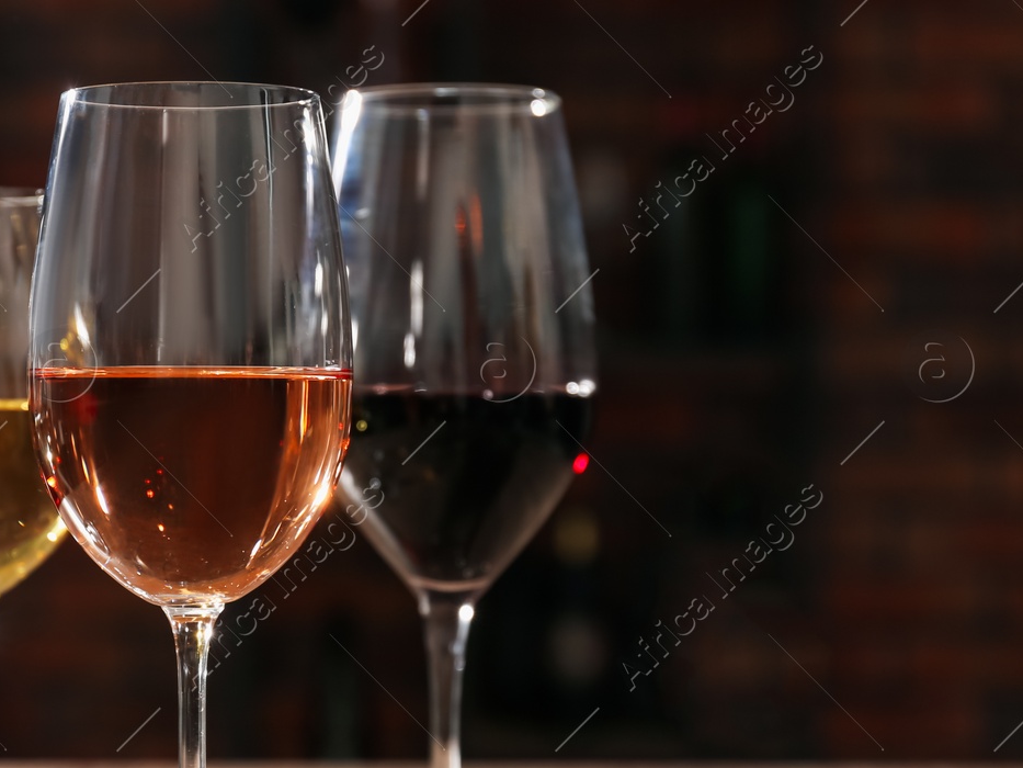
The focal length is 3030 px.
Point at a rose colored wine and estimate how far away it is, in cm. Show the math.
Location: (191, 467)
Endpoints: (43, 467), (338, 471)
Size in pixels = √((338 - 43)² + (471 - 467)²) = 295 px
Actual size ≈ 6.4 cm
Depth = focal length · actual size / size in pixels = 3030 · 6.4 / 295 = 65.7 cm
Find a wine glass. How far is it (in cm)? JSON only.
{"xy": [189, 462], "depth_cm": 65.3}
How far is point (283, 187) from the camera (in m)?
0.651
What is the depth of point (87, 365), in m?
0.652
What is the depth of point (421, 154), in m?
0.810
